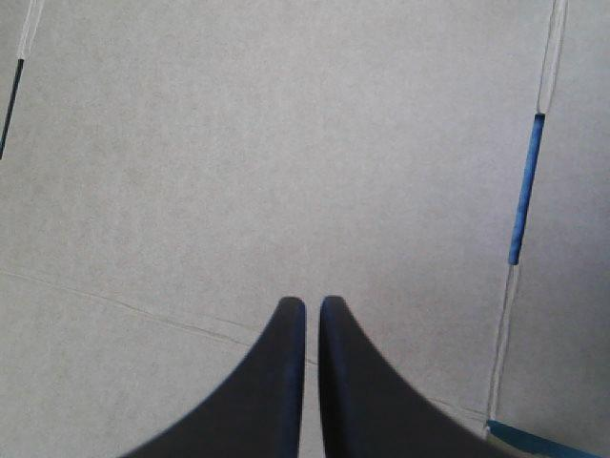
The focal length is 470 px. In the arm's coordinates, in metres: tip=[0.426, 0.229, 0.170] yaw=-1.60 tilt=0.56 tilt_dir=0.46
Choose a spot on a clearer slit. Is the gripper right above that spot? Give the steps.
Clearer slit: pixel (525, 191)
Spot straight below the gripper: (361, 305)
Error right in the picture ≈ 0.066 m
Error up in the picture ≈ 0.049 m
Picture right, in the arm's axes = (cos(yaw), sin(yaw)) = (cos(-1.60), sin(-1.60)) = (-0.029, -1.000)
Picture up, in the arm's axes = (-sin(yaw), cos(yaw)) = (1.000, -0.029)
Move = error right × picture right + error up × picture up = 0.066 × (-0.029, -1.000) + 0.049 × (1.000, -0.029) = (0.047, -0.067) m
New position = tip + move = (0.426, 0.229) + (0.047, -0.067) = (0.473, 0.162) m
Length of the move = √(0.047² + (-0.067)²) = 0.082 m
Lined up (within 0.02 m)? 0.082 ≥ 0.02, so no
